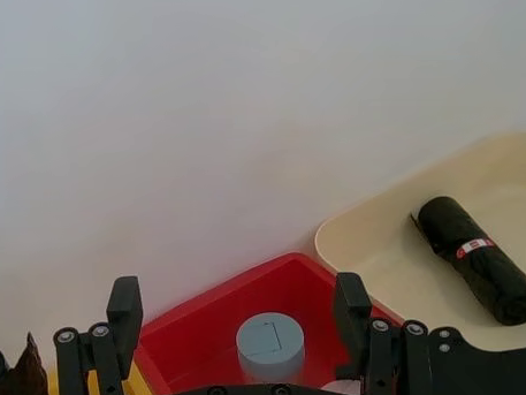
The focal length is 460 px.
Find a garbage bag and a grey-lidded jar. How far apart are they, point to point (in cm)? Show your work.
Garbage bag: pixel (478, 260), depth ≈ 43.5 cm
Grey-lidded jar: pixel (271, 349), depth ≈ 32.7 cm
Gap across the image ≈ 21.9 cm
Depth gap = 43.5 - 32.7 = 10.8 cm
Distance = sqrt(gap across the image^2 + depth gap^2) = sqrt(21.9^2 + 10.8^2) = 24.4 cm
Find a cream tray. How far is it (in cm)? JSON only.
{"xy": [375, 227], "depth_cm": 48.7}
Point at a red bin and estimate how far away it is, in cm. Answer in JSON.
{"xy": [238, 306], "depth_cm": 41.8}
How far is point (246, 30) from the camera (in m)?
0.33
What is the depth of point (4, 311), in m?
0.33
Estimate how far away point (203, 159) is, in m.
0.36
